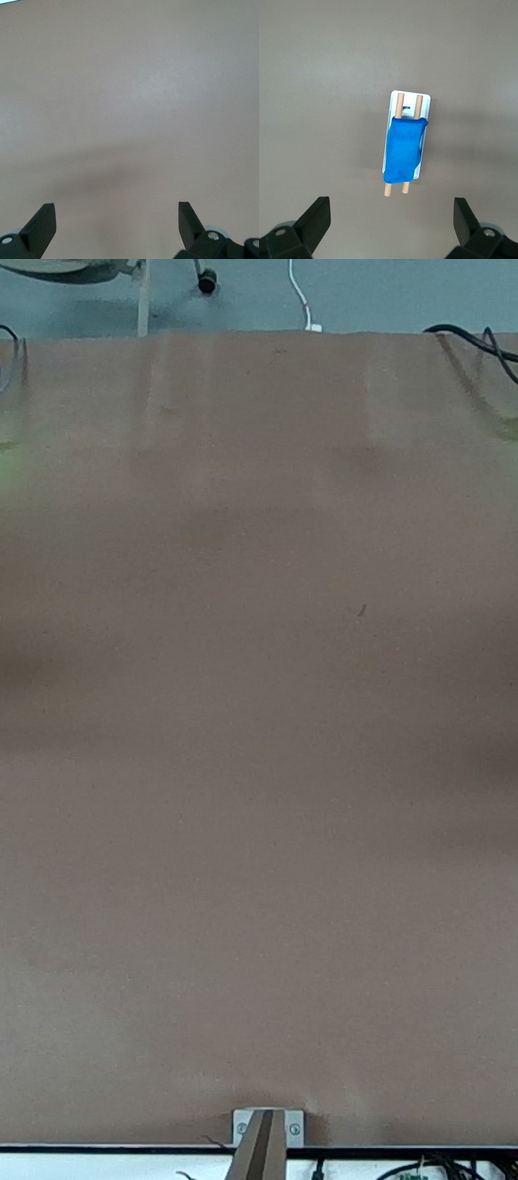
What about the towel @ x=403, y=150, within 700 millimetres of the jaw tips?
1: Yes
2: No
1: Yes
